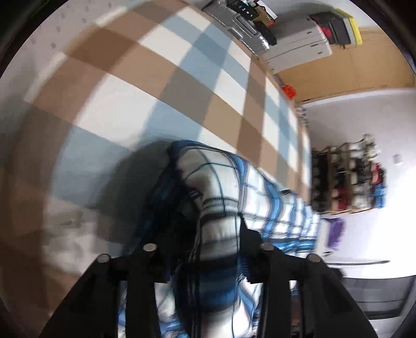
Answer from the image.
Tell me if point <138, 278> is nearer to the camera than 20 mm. No
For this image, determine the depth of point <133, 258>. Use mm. 68 mm
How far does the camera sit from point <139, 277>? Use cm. 5.6 cm
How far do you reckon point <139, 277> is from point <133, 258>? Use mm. 14 mm
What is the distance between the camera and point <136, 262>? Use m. 0.065 m
